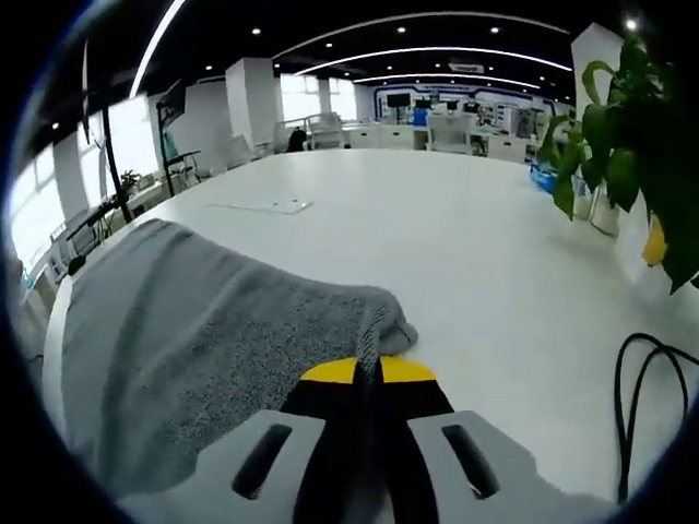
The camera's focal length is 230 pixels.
Prompt: What's the range from the camera to the spot at 243,122, in metres? No need to be exact.
Response: Relative to the camera, the spot at 243,122 sits at a depth of 3.5 meters.

Prompt: Of the two, the spot at 531,99 and the towel near 197,328, which is closest to the camera?
Response: In the depth comparison of the spot at 531,99 and the towel near 197,328, the closer one is the towel near 197,328.

Prompt: Distance, the spot at 308,71 to the towel near 197,328, in metres? No need to be exact.
Response: The direct distance between the spot at 308,71 and the towel near 197,328 works out to 6.8 meters.

Prompt: Is it the case that the spot at 206,292 lies farther from the camera than the spot at 248,106?
Response: no

Prompt: Please estimate how far the spot at 423,369 lies from the spot at 243,122. I need it in metres. No need to be exact.
Response: The direct distance between the spot at 423,369 and the spot at 243,122 works out to 4.9 meters.

Prompt: Estimate depth: the spot at 308,71. I need it in metres. No need to be exact.
Response: The spot at 308,71 has a depth from the camera of 4.6 meters.

Prompt: Relative to the camera, is the spot at 423,369 farther off than the spot at 424,235?
Response: no

